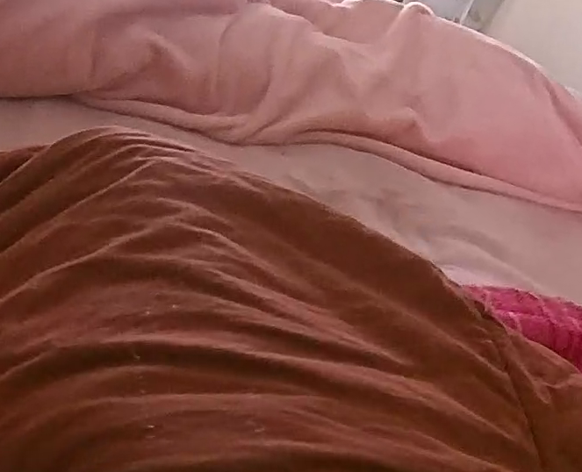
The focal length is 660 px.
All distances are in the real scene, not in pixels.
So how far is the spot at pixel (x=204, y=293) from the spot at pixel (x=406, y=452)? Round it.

Approx. 7cm

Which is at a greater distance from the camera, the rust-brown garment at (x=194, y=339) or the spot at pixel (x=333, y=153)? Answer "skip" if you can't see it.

The spot at pixel (x=333, y=153)

